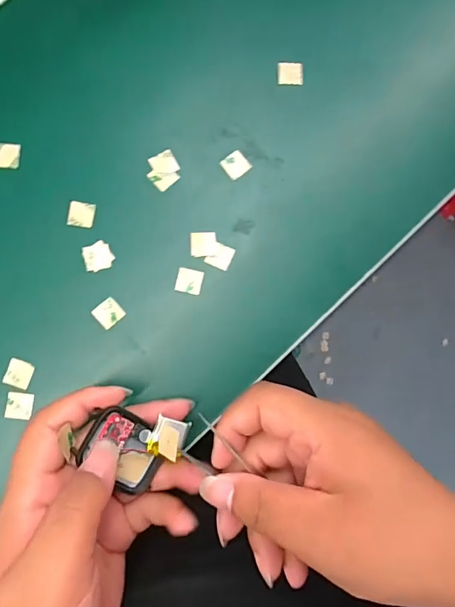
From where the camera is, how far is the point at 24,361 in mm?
264

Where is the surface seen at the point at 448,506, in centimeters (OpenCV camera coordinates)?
(9.9, 9.1, 19.2)

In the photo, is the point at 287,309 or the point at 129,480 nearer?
the point at 129,480

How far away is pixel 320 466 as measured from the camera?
195 millimetres

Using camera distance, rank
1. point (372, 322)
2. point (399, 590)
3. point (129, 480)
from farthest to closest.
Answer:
point (372, 322), point (129, 480), point (399, 590)

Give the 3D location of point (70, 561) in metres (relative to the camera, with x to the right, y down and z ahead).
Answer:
(-0.067, 0.109, 0.181)

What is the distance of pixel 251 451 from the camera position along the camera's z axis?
22.4 cm

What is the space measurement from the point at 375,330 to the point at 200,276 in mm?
831

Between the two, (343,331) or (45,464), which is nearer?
(45,464)

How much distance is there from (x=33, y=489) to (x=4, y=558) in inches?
1.13

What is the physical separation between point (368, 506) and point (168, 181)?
218 mm

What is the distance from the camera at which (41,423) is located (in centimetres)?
21.5

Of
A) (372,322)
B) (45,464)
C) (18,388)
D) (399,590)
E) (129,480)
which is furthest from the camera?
(372,322)

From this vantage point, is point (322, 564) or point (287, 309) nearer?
point (322, 564)

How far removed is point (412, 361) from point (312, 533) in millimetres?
946

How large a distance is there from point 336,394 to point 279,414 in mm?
874

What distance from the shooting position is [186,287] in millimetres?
275

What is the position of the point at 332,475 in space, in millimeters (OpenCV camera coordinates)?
(47, 77, 191)

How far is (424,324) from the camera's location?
1.016 m

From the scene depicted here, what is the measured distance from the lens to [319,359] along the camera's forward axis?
1.024 m

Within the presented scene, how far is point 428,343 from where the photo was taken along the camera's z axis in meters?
1.035

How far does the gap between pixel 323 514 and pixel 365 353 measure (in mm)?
889

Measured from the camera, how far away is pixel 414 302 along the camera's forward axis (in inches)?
39.57
